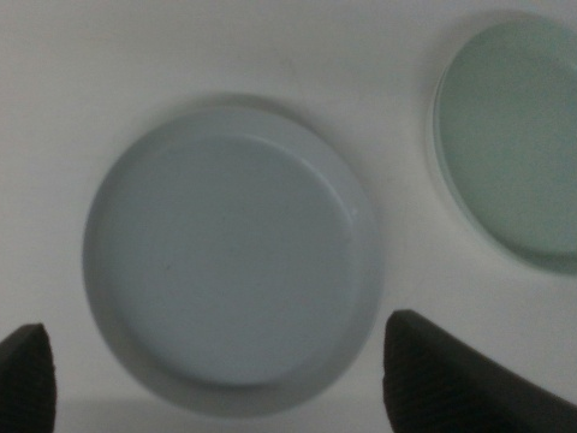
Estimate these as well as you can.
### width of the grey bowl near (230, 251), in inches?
~7.3 in.

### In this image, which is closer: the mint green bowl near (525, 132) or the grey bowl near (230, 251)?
The grey bowl.

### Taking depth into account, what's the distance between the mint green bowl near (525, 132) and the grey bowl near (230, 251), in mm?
~233 mm.

